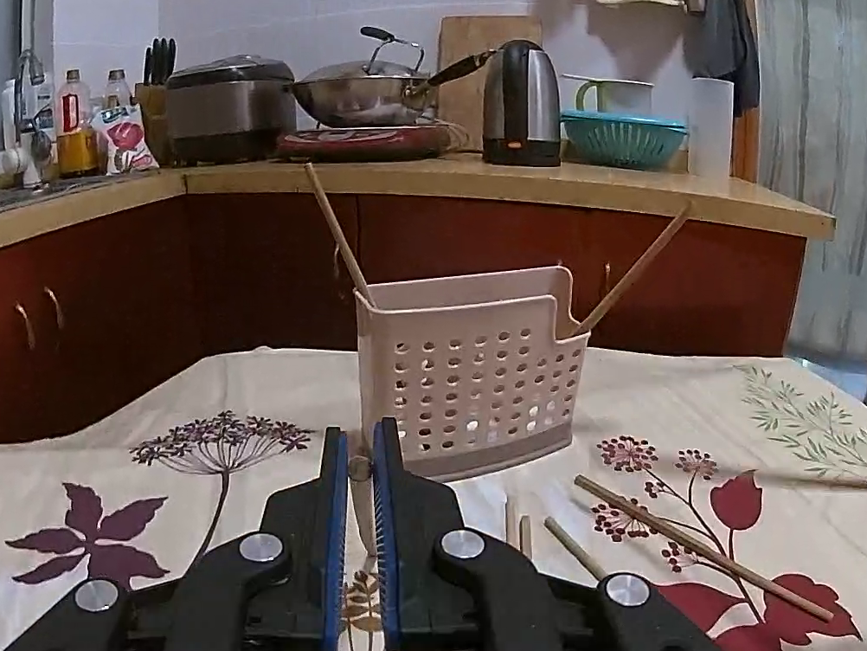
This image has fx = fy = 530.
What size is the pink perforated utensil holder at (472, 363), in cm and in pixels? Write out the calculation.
Physical span ≈ 15.9 cm
Edge pixels: (465, 276), (484, 472)
Span in the image = √((484 - 465)² + (472 - 276)²) = 197 px
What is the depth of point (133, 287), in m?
0.877
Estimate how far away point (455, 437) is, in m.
0.390
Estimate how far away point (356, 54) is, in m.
1.321
